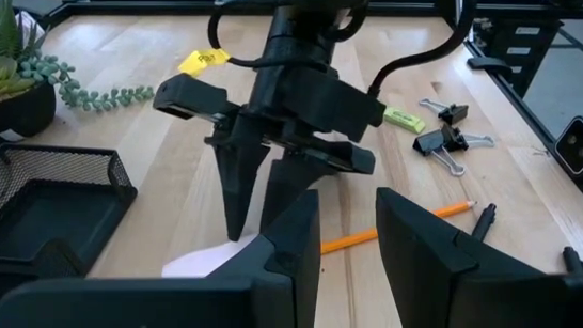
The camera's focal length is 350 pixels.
Is it wrong to say the black pen at pixel (486, 220) isn't to the right of the orange pencil at pixel (356, 238)?

yes

If this photo were placed immediately to the left of another photo, would the organizer at pixel (51, 193) be closer to the join than to this photo's outer edge?

no

If the orange pencil at pixel (356, 238) and the black pen at pixel (486, 220) swapped places, which way would the orange pencil at pixel (356, 238) have to move across the image, right or left?

right

If air were blown at the organizer at pixel (51, 193) from the photo's middle outward, which way would the organizer at pixel (51, 193) be pushed, right or left?

left

